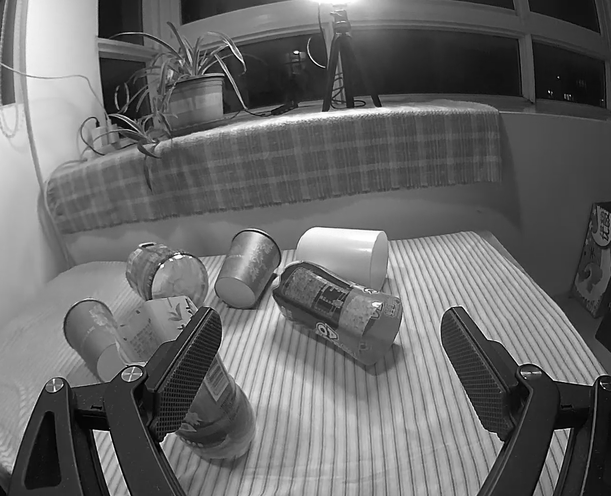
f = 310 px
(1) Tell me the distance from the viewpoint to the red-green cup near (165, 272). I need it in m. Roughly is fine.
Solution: I'd estimate 0.31 m.
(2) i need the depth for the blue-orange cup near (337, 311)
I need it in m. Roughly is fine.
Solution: The camera is 0.25 m from the blue-orange cup near (337, 311).
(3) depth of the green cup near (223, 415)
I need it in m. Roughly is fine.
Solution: Close to 0.17 m.
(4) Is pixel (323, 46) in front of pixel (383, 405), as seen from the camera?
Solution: no
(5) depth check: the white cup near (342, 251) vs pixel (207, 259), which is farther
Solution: Pixel (207, 259) is deeper.
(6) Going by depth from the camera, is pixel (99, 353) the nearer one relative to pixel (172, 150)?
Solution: yes
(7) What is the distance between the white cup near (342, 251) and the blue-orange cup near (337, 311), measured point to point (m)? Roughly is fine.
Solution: That's roughly 0.09 m.
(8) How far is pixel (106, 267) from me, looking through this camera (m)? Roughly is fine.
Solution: 0.50 m.
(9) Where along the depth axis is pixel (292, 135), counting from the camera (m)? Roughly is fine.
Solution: 0.44 m from the camera.
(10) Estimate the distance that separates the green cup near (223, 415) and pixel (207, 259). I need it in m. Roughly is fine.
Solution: Roughly 0.34 m.
